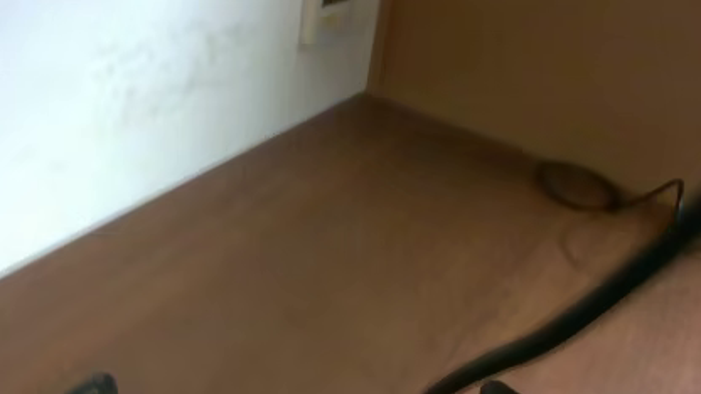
What's the range from the camera to the spot at pixel (x=681, y=140)?
a) 473 mm
b) 267 mm
c) 151 mm
d) 838 mm
=> d
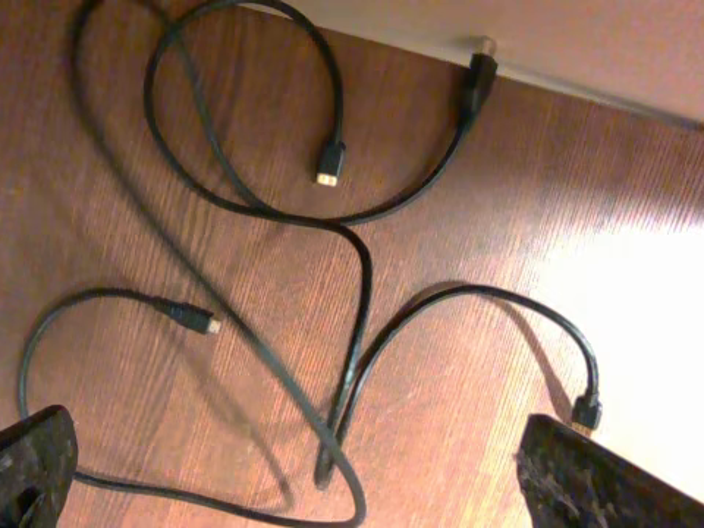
What's the range from the camera to the spot at pixel (x=448, y=49)?
a) 161 mm
b) 293 mm
c) 89 mm
=> b
